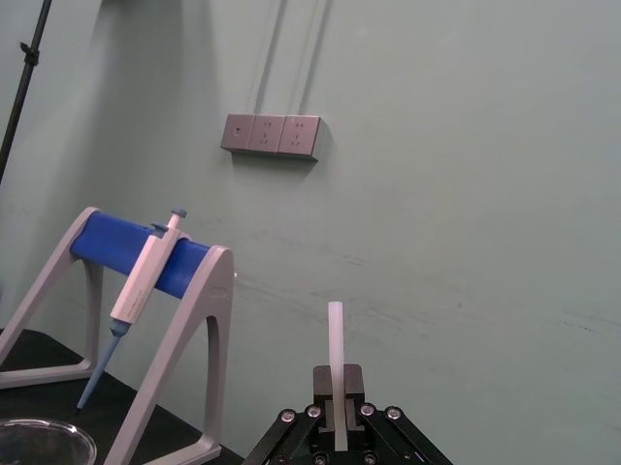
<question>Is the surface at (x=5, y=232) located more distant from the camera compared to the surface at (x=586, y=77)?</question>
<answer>yes</answer>
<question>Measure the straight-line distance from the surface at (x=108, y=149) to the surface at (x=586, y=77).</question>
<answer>Roughly 125.5 centimeters.</answer>
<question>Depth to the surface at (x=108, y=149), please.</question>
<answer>The depth is 121.5 centimeters.</answer>
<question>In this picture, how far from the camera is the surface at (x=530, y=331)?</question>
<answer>I'd estimate 60.0 centimeters.</answer>
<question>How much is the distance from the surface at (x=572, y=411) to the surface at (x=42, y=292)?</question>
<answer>79.1 centimeters or so.</answer>
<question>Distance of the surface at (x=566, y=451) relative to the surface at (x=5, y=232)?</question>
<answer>Around 184.8 centimeters, point to point.</answer>
